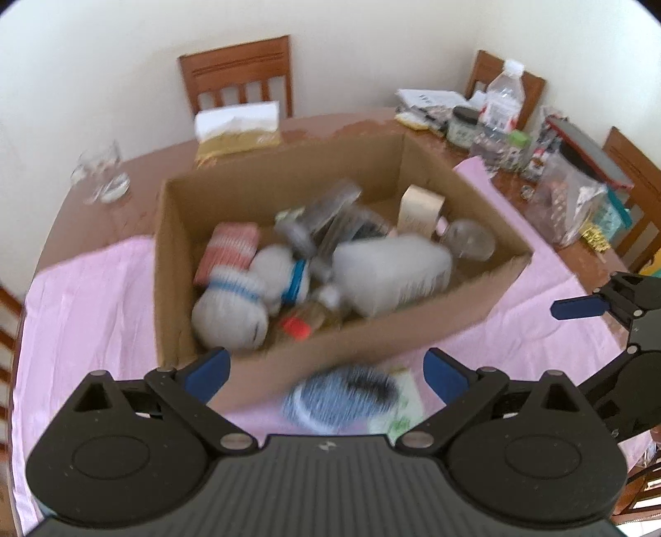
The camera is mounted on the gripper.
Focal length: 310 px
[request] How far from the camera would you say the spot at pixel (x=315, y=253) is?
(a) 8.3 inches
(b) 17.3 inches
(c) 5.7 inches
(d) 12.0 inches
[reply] (d)
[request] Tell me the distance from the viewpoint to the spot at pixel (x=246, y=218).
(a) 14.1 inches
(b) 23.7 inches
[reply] (a)
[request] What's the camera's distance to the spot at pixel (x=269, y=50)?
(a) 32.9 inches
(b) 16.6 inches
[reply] (a)
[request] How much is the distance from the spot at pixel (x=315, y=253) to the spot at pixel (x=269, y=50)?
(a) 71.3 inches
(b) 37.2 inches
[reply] (b)
